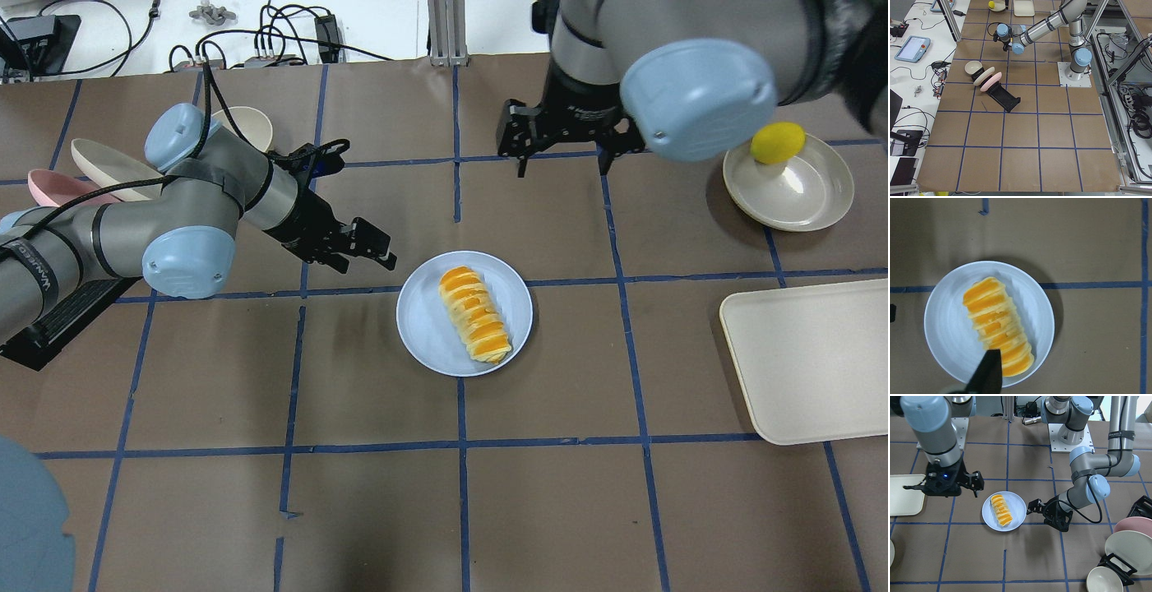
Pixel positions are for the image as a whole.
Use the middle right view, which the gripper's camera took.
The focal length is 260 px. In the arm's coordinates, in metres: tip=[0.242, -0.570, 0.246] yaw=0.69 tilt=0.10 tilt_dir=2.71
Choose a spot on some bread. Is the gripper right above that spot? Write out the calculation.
Bread: at (998, 327)
Spot straight below the gripper: (1075, 290)
Offset right in the picture ≈ -0.112 m
Offset up in the picture ≈ -0.044 m
Picture right, in the arm's axes = (cos(yaw), sin(yaw)) = (cos(0.69), sin(0.69)) = (0.771, 0.637)
Picture up, in the arm's axes = (-sin(yaw), cos(yaw)) = (-0.637, 0.771)
Move = offset right · picture right + offset up · picture up = -0.112 · (0.771, 0.637) + (-0.044) · (-0.637, 0.771) = (-0.058, -0.105) m
Target = tip + move = (0.242, -0.570) + (-0.058, -0.105) = (0.184, -0.675) m
Length of the move = √((-0.058)² + (-0.105)²) = 0.120 m
Lined up (within 0.02 m)? 0.120 ≥ 0.02, so no
